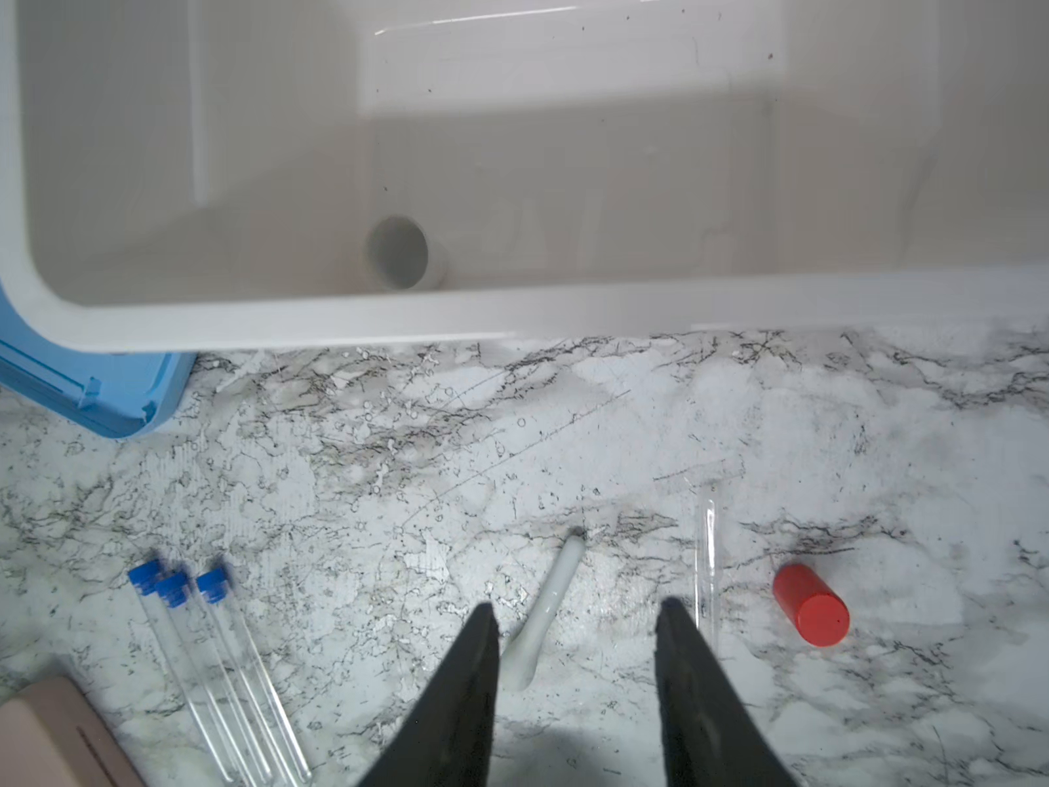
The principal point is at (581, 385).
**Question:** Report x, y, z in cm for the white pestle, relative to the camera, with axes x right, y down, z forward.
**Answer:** [-3.3, 17.9, 29.4]

